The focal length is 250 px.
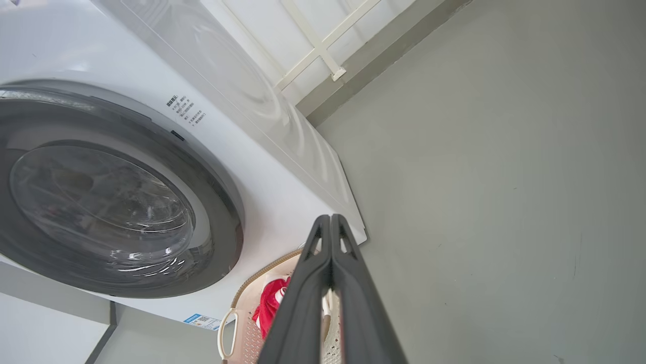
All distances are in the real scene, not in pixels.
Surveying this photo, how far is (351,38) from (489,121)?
37.23 inches

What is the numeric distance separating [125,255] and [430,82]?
102.4 centimetres

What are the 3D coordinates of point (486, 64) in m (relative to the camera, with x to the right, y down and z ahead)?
(0.490, -0.409, 0.720)

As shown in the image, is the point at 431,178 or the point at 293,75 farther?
the point at 293,75

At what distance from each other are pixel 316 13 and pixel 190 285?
1227 millimetres

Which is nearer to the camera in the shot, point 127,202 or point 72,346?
point 127,202

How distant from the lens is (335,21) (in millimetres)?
1150

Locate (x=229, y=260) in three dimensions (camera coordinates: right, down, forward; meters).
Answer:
(-0.191, 0.119, 0.515)

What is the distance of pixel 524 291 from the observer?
0.38m

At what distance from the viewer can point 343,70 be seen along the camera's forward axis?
1.20m

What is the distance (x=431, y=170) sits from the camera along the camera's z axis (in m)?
0.64

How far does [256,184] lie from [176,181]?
0.13 metres

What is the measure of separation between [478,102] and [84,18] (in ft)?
2.64

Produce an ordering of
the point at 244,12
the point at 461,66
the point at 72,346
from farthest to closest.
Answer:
the point at 72,346 → the point at 244,12 → the point at 461,66

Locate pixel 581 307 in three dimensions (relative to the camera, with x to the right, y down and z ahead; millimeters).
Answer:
(363, 146, 327)

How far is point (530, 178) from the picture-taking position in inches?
18.52

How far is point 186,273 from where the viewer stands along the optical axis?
1.809 ft

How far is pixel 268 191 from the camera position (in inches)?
18.53

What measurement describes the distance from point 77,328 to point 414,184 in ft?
6.97

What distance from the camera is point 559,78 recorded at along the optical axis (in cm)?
54.1

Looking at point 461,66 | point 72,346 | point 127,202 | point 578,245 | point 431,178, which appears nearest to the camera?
point 578,245

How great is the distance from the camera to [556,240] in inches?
15.33

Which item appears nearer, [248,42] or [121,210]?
[121,210]
